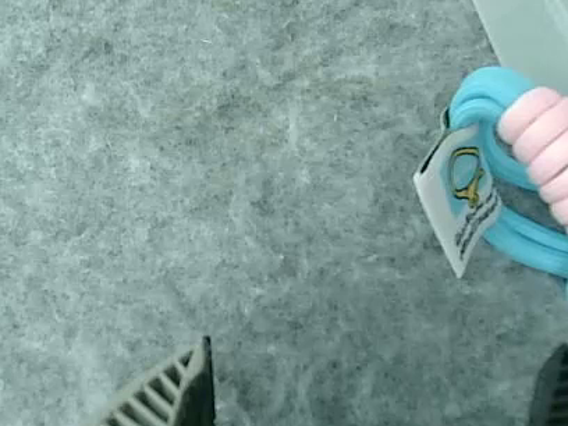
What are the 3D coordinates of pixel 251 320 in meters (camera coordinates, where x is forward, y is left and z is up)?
(0.160, 0.008, -0.028)

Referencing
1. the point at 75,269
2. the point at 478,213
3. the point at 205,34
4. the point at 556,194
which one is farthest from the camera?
the point at 205,34

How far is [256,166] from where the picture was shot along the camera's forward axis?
6.96 inches

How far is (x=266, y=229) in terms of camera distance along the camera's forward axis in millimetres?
169

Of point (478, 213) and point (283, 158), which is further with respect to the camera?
point (283, 158)

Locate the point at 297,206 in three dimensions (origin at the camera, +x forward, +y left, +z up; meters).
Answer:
(0.171, -0.004, 0.002)

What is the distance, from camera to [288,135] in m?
0.179

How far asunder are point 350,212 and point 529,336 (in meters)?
0.054

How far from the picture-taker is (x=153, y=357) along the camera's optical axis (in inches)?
6.26

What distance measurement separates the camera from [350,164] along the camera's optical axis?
174 mm

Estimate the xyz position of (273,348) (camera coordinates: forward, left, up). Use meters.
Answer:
(0.157, 0.003, -0.034)

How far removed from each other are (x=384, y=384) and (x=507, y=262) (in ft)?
0.144

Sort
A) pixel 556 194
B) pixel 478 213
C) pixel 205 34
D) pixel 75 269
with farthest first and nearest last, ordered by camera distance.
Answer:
1. pixel 205 34
2. pixel 75 269
3. pixel 478 213
4. pixel 556 194

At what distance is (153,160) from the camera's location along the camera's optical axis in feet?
0.594

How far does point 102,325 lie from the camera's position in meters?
0.164

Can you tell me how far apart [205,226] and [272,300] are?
0.028 m

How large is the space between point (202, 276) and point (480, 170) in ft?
0.246

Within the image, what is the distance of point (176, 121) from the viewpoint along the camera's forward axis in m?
0.185

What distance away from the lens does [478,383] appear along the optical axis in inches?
5.85

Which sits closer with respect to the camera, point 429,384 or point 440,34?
point 429,384

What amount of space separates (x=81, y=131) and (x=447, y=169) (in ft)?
0.353

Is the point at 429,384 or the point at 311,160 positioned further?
the point at 311,160

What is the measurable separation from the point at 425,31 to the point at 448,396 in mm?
104
